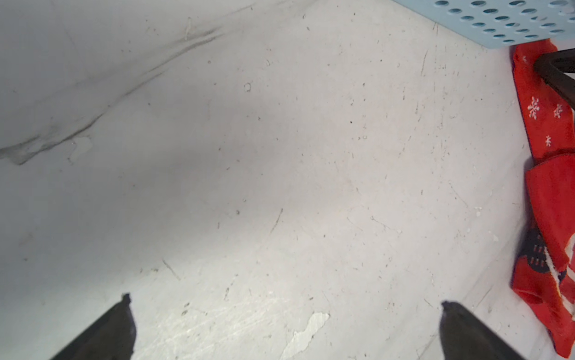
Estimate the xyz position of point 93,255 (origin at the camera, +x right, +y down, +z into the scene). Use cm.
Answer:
(-7.7, 2.7, 12.9)

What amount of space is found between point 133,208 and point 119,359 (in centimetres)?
5.8

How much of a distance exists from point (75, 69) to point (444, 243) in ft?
0.827

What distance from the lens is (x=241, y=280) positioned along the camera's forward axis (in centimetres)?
16.1

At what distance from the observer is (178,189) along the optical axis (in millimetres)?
142

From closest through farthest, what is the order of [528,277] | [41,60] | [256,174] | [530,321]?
1. [41,60]
2. [256,174]
3. [528,277]
4. [530,321]

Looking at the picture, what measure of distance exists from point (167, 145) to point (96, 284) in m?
0.058

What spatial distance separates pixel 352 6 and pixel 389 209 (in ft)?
0.412

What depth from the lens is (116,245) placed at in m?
0.132

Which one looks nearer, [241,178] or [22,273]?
[22,273]

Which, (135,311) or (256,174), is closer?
(135,311)

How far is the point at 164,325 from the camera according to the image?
14.5 cm

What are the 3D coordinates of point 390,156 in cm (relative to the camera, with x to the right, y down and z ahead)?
(6.9, -1.6, 20.7)

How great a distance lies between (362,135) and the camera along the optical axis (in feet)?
0.636

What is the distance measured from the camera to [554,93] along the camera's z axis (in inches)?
12.38

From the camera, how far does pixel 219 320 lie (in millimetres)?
157

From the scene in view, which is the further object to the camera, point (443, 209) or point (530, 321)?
point (530, 321)

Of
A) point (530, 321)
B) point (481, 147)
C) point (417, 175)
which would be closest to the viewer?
point (417, 175)

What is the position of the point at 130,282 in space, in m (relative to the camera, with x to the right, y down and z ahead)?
(-0.065, 0.039, 0.136)

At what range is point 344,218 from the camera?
190 mm

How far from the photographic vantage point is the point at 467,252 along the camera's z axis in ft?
0.845

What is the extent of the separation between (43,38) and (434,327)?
0.280m

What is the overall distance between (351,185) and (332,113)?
0.043 meters
